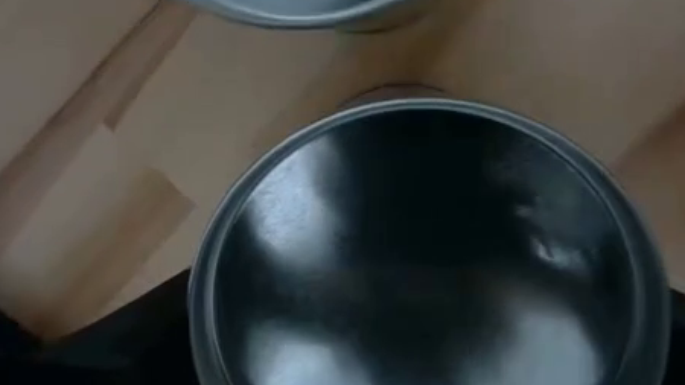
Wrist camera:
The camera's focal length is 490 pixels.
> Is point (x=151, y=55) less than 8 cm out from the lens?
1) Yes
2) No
2
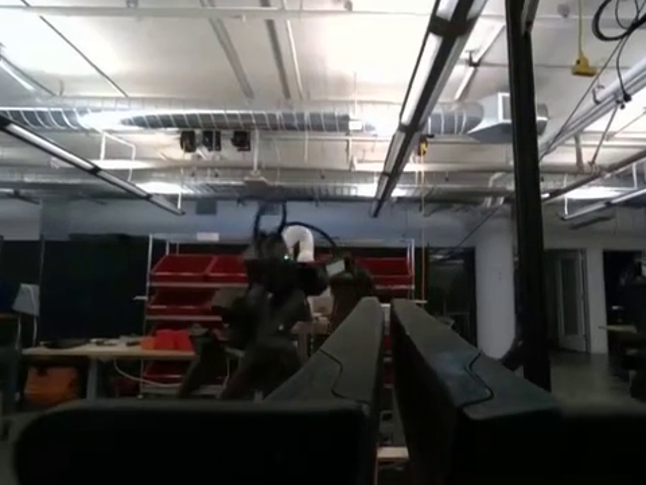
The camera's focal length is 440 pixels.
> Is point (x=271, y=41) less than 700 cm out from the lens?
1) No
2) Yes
2
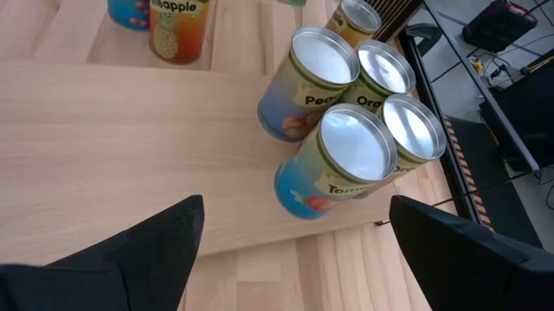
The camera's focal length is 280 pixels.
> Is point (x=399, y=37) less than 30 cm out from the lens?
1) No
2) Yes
1
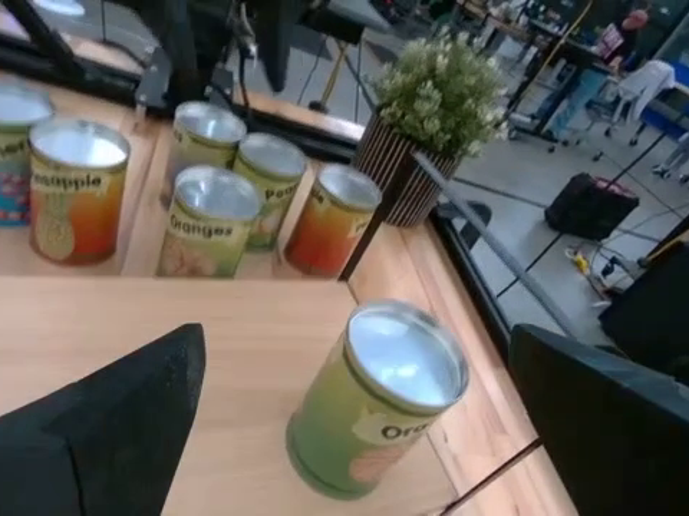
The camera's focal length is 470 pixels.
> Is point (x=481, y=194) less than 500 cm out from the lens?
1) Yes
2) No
1
